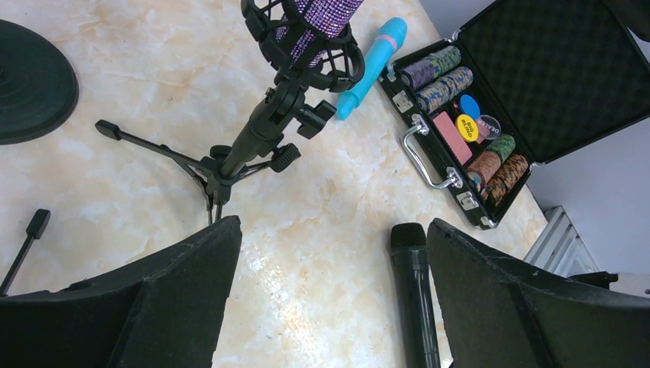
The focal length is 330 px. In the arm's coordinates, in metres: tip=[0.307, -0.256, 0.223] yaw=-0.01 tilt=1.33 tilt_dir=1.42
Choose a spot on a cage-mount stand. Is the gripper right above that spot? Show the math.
Cage-mount stand: at (222, 169)
Going straight down, the gripper lands at: (222, 281)
Error right in the image ≈ -0.030 m
Error up in the image ≈ 0.076 m
Image right, in the arm's axes = (cos(yaw), sin(yaw)) = (cos(-0.01), sin(-0.01)) = (1.000, -0.010)
Image up, in the arm's axes = (-sin(yaw), cos(yaw)) = (0.010, 1.000)
Move = error right × image right + error up × image up = -0.030 × (1.000, -0.010) + 0.076 × (0.010, 1.000) = (-0.029, 0.076) m
Target = tip + move = (0.307, -0.256) + (-0.029, 0.076) = (0.278, -0.180) m
Distance to move = √((-0.029)² + 0.076²) = 0.081 m
Lined up (within 0.02 m)? 0.081 ≥ 0.02, so no
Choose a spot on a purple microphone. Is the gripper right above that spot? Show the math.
Purple microphone: at (328, 14)
Going straight down, the gripper lands at: (222, 281)
Error right in the image ≈ -0.010 m, after correcting for the viewing angle (in raw pixels, the point is right of the landing spot)
Error up in the image ≈ 0.113 m
Image right, in the arm's axes = (cos(yaw), sin(yaw)) = (cos(-0.01), sin(-0.01)) = (1.000, -0.010)
Image up, in the arm's axes = (-sin(yaw), cos(yaw)) = (0.010, 1.000)
Move = error right × image right + error up × image up = -0.010 × (1.000, -0.010) + 0.113 × (0.010, 1.000) = (-0.009, 0.113) m
Target = tip + move = (0.307, -0.256) + (-0.009, 0.113) = (0.298, -0.143) m
Distance to move = √((-0.009)² + 0.113²) = 0.113 m
Lined up (within 0.02 m)? 0.113 ≥ 0.02, so no
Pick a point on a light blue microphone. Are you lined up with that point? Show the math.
Light blue microphone: at (389, 41)
Going straight down, the gripper lands at: (222, 281)
Error right in the image ≈ 0.191 m
Error up in the image ≈ 0.363 m
Image right, in the arm's axes = (cos(yaw), sin(yaw)) = (cos(-0.01), sin(-0.01)) = (1.000, -0.010)
Image up, in the arm's axes = (-sin(yaw), cos(yaw)) = (0.010, 1.000)
Move = error right × image right + error up × image up = 0.191 × (1.000, -0.010) + 0.363 × (0.010, 1.000) = (0.195, 0.361) m
Target = tip + move = (0.307, -0.256) + (0.195, 0.361) = (0.502, 0.105) m
Distance to move = √(0.195² + 0.361²) = 0.410 m
Lined up (within 0.02 m)? 0.410 ≥ 0.02, so no
